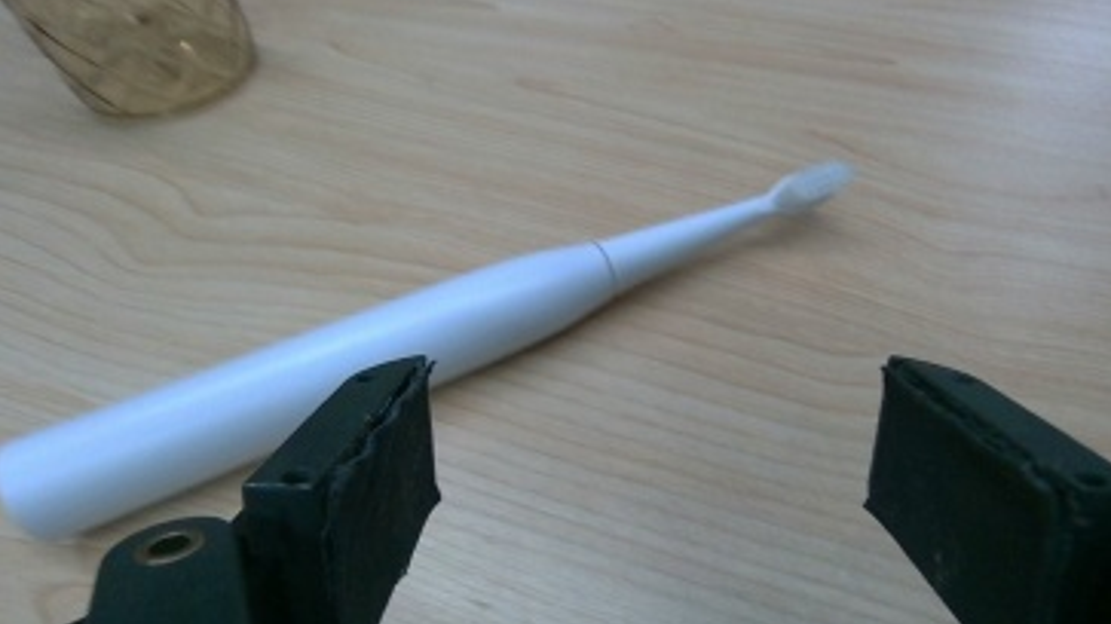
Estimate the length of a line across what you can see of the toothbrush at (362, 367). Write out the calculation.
True span ≈ 23.5 cm
Edges: (1, 503), (841, 188)
Span in the image = sqrt((841 - 1)^2 + (503 - 188)^2) = 897 px
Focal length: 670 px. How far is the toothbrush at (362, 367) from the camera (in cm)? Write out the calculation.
Distance from the camera = focal length * true span / span in the image = 670 * 23.5 / 897 = 17.6 cm
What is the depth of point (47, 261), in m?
0.215
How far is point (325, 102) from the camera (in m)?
0.263
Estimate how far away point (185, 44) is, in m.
0.248
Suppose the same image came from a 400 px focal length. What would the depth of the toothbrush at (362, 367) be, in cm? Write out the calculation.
Distance from the camera = focal length * true span / span in the image = 400 * 23.5 / 897 = 10.5 cm
